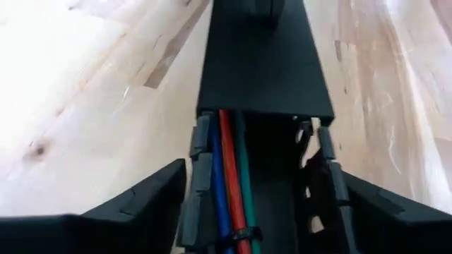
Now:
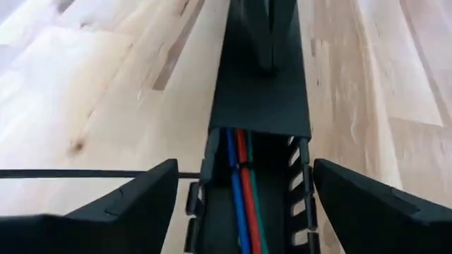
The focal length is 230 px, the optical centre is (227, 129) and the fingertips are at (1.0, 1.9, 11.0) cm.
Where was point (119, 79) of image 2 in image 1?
[104, 71]
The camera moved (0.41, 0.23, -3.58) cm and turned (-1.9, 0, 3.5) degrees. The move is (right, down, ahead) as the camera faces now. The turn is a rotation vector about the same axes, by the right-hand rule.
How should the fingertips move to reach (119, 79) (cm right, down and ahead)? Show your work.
In image 1: (104, 71)
Lens distortion: small
With the camera's turn undone = (104, 71) rotated by (1.9, 0, -3.5) degrees = (99, 71)
Shift in x = 99 - 119 = -20 px
Pixels from centre = 99 - 227 = -128 px
Depth = (focal length * move right - pixels from centre * move ahead) / shift = (230 * 0.41 - (-128) * (-3.58)) / (-20) = (94.3 - 458.24) / (-20) = -363.94 / (-20) = 18.2 cm
Right of the camera: about -8.7 cm
Down from the camera: about -4.0 cm
From the fingertips = (right, down, depth) - fingertips = (-8.7, -4.0, 18.2) - (1.0, 1.9, 11.0) = (-9.7, -5.9, 7.2) cm
Is that point where the fingertips would close? no
